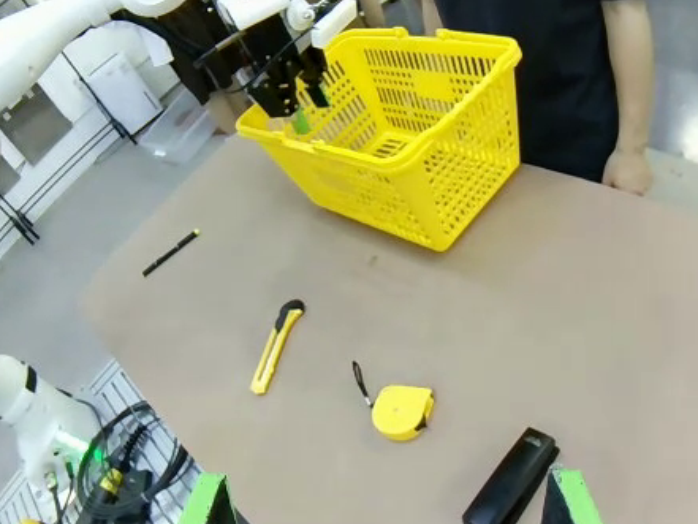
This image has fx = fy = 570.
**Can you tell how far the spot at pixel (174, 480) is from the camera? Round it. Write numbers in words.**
eighty-five centimetres

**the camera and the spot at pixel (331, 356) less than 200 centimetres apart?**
yep

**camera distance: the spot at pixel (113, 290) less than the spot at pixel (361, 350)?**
nope

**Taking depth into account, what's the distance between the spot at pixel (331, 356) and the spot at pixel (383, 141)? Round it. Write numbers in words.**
forty-one centimetres

